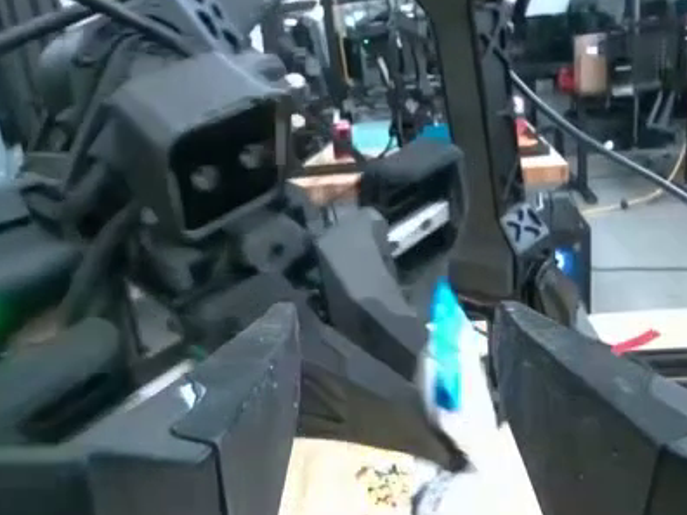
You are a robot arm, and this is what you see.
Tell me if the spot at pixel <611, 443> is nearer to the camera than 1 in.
No.

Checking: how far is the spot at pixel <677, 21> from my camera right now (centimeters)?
322.7 cm.

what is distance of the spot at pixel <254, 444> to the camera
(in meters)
0.073 m.

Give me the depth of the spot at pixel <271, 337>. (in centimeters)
9.0 cm.

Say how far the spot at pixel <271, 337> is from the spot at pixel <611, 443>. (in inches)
2.0 in.

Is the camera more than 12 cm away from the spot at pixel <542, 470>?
No.

